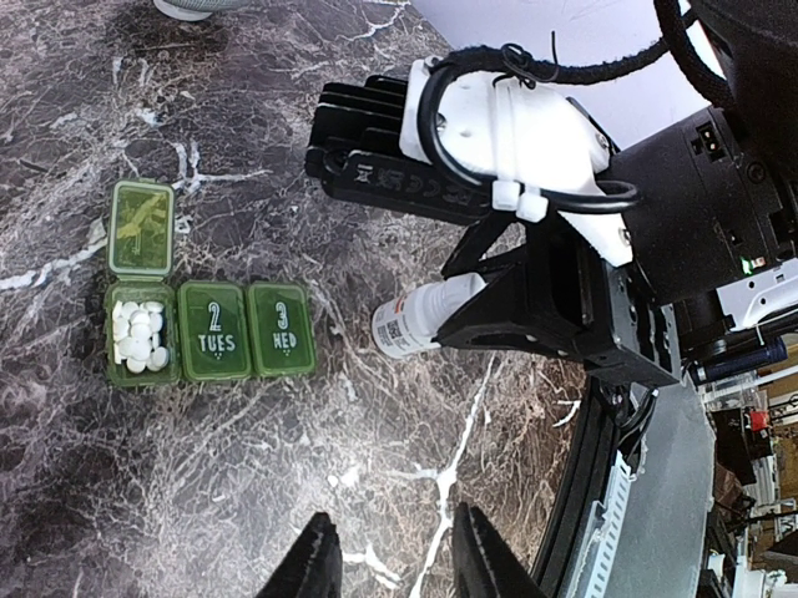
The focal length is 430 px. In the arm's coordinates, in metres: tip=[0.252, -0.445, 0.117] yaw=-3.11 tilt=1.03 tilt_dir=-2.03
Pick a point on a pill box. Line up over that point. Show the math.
Pill box: pixel (226, 333)
Where the gripper would land: (251, 505)
Error right in the picture ~ -0.026 m
Error up in the picture ~ 0.067 m
Picture right, in the arm's axes = (cos(yaw), sin(yaw)) = (cos(-3.11), sin(-3.11)) = (-1.000, -0.032)
Picture up, in the arm's axes = (-sin(yaw), cos(yaw)) = (0.032, -1.000)
Move = error right * picture right + error up * picture up = -0.026 * (-1.000, -0.032) + 0.067 * (0.032, -1.000) = (0.028, -0.066) m
Target = tip + move = (0.252, -0.445) + (0.028, -0.066) = (0.280, -0.511) m
Distance to move = sqrt(0.028**2 + (-0.066)**2) = 0.072 m
Lined up before moving (within 0.02 m)? 0.072 >= 0.02, so no
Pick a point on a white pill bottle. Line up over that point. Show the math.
White pill bottle: pixel (405, 324)
Where the gripper would land: (251, 505)
Error right in the picture ~ 0.065 m
Error up in the picture ~ 0.092 m
Picture right, in the arm's axes = (cos(yaw), sin(yaw)) = (cos(-3.11), sin(-3.11)) = (-1.000, -0.032)
Picture up, in the arm's axes = (-sin(yaw), cos(yaw)) = (0.032, -1.000)
Move = error right * picture right + error up * picture up = 0.065 * (-1.000, -0.032) + 0.092 * (0.032, -1.000) = (-0.062, -0.094) m
Target = tip + move = (0.252, -0.445) + (-0.062, -0.094) = (0.190, -0.539) m
Distance to move = sqrt((-0.062)**2 + (-0.094)**2) = 0.113 m
Lined up before moving (within 0.02 m)? 0.113 >= 0.02, so no
